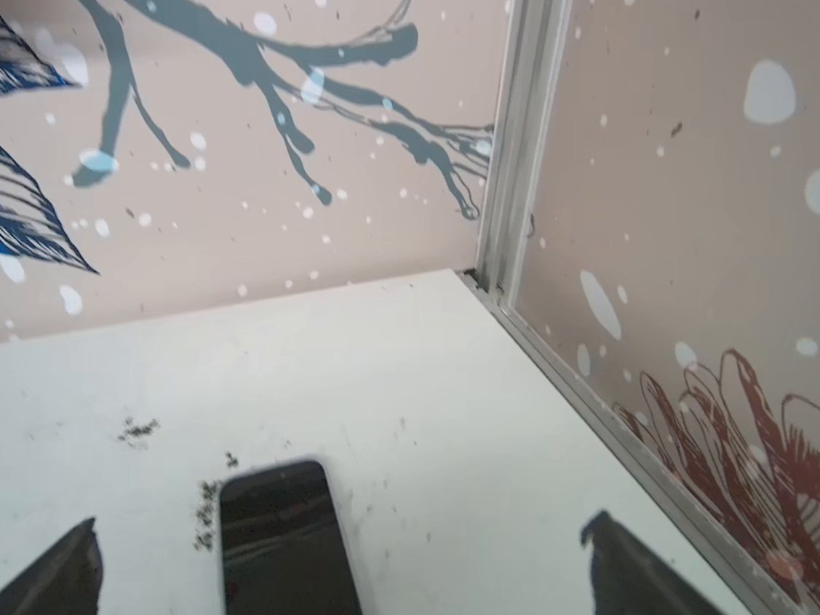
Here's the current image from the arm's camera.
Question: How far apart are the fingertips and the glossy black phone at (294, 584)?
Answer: 8.4 in

